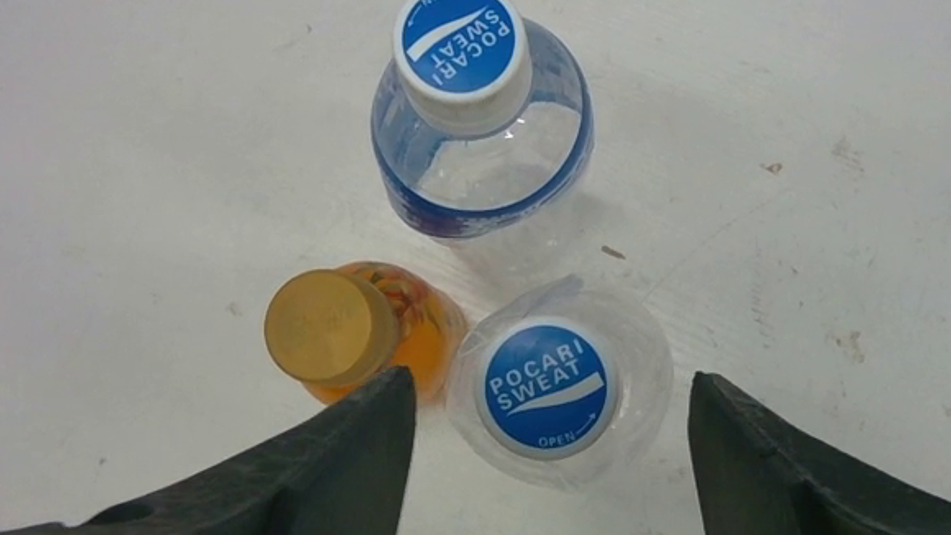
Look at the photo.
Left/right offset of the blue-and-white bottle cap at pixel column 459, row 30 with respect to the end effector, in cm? left by 1.9 centimetres
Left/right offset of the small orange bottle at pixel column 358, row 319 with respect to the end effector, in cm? left by 6.5 centimetres
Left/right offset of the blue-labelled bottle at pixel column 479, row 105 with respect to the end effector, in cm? left by 1.5 centimetres
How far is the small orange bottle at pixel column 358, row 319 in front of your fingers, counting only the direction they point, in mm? 64 millimetres
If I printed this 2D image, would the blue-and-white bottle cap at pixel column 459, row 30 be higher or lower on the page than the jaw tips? higher
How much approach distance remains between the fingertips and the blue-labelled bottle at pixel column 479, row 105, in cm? 5.0 centimetres
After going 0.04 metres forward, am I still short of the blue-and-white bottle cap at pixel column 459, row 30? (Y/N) Y
